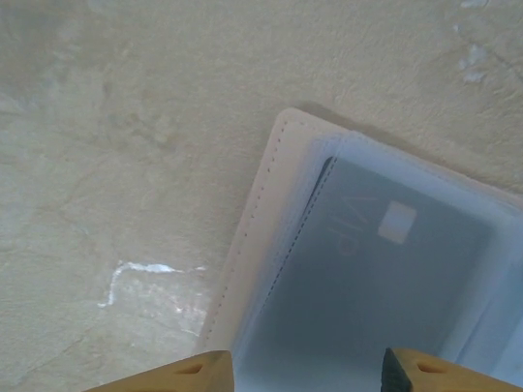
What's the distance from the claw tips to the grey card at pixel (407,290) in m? Roughly 0.040 m
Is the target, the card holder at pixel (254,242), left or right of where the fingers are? Left
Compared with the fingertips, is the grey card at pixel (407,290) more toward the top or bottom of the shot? Top
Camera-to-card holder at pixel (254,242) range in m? Roughly 0.121 m
